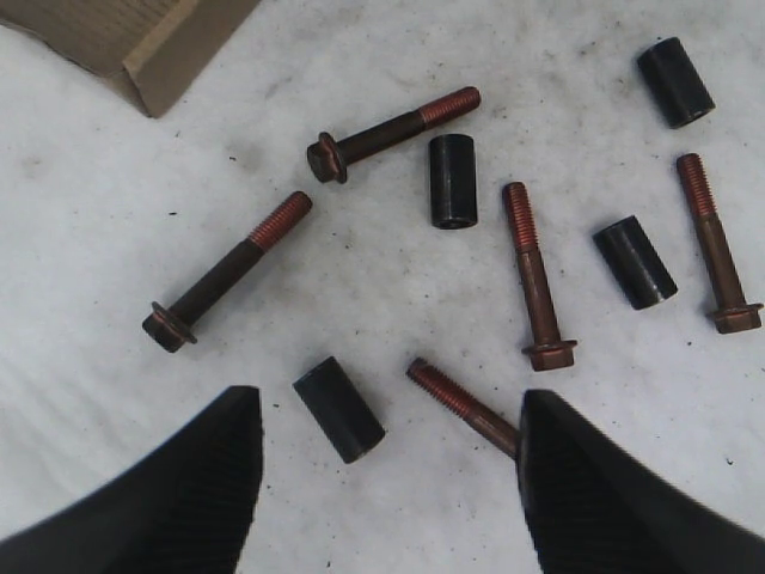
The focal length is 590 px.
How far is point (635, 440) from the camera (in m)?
0.226
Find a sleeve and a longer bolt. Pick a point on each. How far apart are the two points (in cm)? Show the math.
Sleeve: pixel (341, 409), depth ≈ 20.1 cm
Longer bolt: pixel (227, 273), depth ≈ 21.0 cm
Gap in the image plane ≈ 6.2 cm
Depth gap = 21.0 − 20.1 = 0.9 cm
Straight-line distance = √(gap in the image plane² + depth gap²) = √(6.2² + 0.9²) = 6.3 cm
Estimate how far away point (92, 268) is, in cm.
21.4
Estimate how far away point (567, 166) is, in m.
0.242
